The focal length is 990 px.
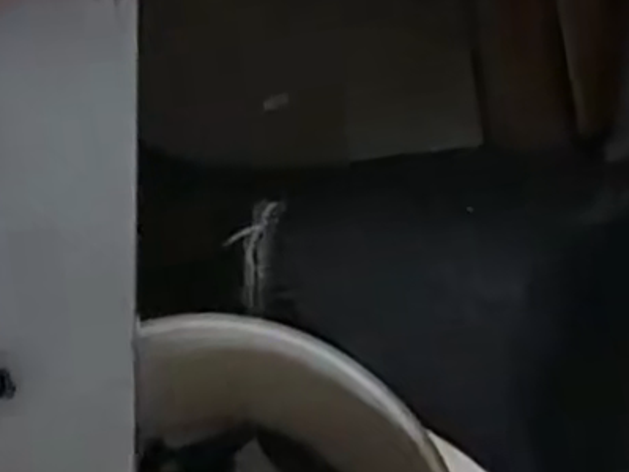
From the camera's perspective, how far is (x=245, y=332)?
59.3 centimetres

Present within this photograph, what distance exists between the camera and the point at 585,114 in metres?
0.597

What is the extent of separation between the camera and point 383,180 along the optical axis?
0.623m

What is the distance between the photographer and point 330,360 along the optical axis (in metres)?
0.590

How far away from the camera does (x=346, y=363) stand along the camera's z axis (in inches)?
23.10

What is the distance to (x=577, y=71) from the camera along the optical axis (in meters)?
0.611

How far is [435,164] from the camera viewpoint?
2.029 feet

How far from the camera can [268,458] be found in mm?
893

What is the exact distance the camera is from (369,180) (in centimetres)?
62.7

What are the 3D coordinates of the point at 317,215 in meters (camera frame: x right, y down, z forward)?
(0.001, -0.013, 0.618)
